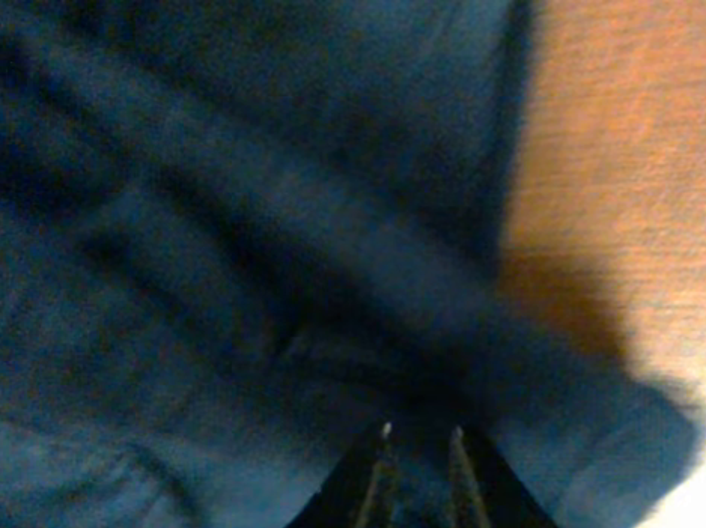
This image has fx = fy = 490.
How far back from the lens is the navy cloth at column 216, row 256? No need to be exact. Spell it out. thirteen centimetres
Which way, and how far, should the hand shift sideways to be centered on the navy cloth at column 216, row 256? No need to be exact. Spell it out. left five centimetres
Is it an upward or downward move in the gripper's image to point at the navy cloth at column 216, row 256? up
